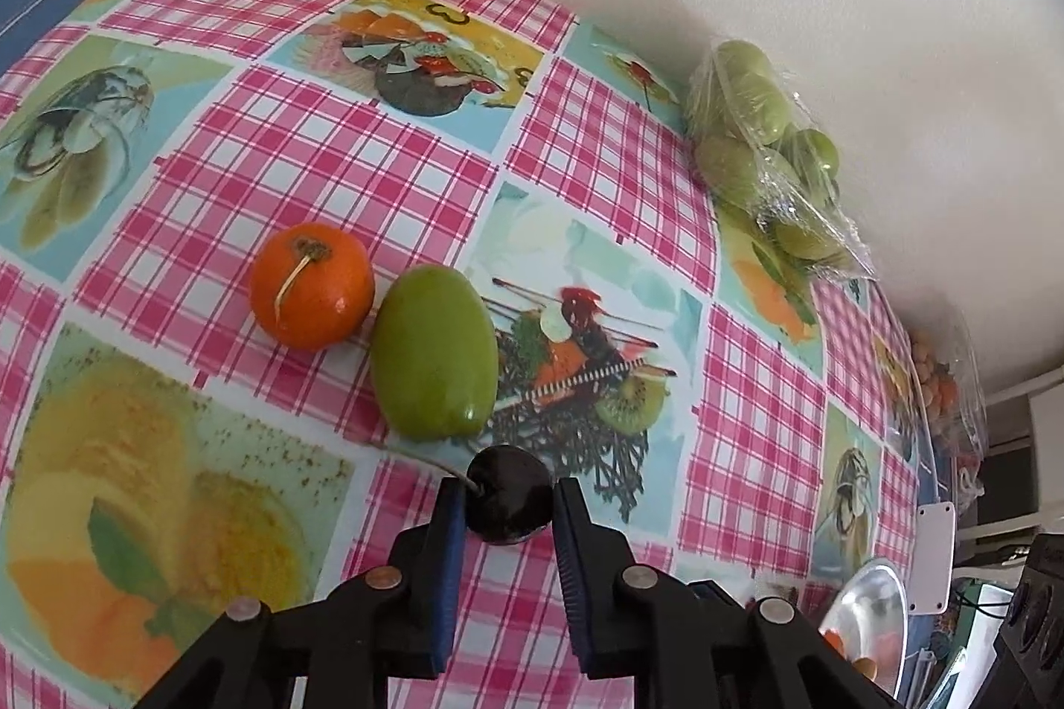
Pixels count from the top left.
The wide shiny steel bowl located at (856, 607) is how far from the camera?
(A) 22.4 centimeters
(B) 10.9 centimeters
(A)

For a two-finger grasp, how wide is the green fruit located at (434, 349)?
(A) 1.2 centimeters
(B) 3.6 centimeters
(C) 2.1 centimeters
(B)

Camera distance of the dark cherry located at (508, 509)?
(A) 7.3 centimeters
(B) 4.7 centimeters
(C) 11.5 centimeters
(C)

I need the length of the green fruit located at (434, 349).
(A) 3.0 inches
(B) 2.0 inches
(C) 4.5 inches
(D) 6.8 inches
(B)

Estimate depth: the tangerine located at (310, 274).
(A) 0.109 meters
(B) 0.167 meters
(A)

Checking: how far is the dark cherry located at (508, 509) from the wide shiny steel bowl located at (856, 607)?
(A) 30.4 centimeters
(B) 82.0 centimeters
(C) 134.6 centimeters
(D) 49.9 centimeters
(A)

